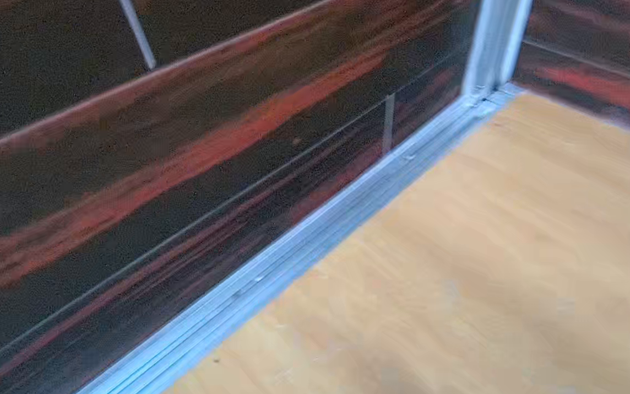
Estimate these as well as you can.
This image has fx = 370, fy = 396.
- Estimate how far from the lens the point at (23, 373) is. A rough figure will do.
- 26 cm
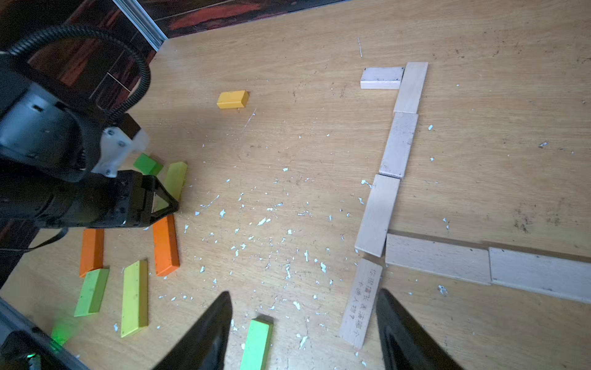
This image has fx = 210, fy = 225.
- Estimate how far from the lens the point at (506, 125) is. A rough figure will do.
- 25 cm
